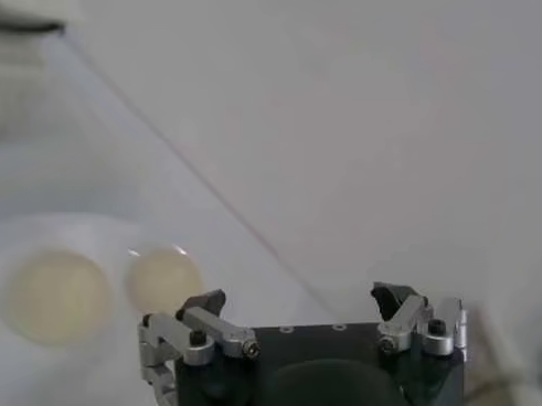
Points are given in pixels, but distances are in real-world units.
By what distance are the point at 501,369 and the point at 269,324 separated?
292mm

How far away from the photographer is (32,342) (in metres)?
0.286

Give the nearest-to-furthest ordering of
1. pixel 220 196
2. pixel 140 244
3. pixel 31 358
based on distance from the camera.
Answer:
pixel 31 358
pixel 140 244
pixel 220 196

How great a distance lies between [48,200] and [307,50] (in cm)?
39.4

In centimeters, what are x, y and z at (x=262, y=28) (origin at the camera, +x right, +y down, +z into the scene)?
(-1.3, -26.1, 54.8)

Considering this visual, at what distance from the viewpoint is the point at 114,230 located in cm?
41.4

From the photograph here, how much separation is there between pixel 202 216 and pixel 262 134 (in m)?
0.164

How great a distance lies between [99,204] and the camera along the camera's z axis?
0.451 m

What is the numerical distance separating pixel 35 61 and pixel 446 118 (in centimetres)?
48.5

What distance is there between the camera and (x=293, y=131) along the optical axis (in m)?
0.578

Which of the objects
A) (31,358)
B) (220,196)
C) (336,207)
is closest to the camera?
(31,358)

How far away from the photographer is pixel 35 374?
0.899ft

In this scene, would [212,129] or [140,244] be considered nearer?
[140,244]

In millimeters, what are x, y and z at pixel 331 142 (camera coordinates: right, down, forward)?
(94, -93, 562)

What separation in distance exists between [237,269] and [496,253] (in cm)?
38.7

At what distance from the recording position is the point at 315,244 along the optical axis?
2.036 ft

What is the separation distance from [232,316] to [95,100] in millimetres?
418

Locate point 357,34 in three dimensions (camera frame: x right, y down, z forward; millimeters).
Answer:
(120, -235, 508)

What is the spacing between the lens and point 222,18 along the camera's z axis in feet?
1.846

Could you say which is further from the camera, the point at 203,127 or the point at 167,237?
the point at 203,127

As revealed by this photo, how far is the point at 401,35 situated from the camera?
490 millimetres

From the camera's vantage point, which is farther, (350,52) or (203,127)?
(203,127)

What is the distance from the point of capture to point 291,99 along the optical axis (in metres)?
0.564
